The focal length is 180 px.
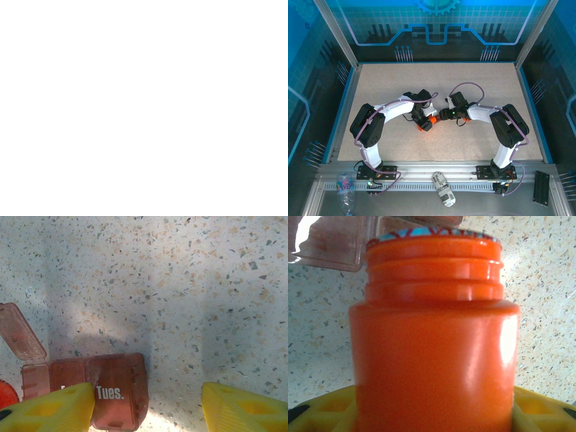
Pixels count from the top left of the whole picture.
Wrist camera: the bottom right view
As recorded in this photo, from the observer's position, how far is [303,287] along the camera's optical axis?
3.71 inches

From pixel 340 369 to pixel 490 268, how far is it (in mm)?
109

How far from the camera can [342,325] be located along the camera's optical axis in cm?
10.6

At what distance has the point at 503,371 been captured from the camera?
0.052m

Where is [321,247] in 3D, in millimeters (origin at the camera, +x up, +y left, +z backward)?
(30, 43, -67)

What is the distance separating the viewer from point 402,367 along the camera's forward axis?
0.047 metres

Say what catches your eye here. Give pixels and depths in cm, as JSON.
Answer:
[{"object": "orange bottle", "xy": [434, 351], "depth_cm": 4.6}]

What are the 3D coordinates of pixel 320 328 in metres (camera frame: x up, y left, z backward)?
(-0.003, 0.066, -0.103)

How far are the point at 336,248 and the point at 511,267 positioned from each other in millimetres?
105

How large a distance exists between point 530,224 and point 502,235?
2.1 cm

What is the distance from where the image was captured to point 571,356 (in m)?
0.161

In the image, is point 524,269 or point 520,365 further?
point 520,365

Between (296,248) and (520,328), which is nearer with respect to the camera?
(296,248)

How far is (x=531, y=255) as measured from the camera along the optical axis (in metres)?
0.119

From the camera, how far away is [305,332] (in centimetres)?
10.2

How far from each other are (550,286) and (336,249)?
142 mm

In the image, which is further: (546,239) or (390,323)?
(546,239)

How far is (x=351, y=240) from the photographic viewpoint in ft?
0.243
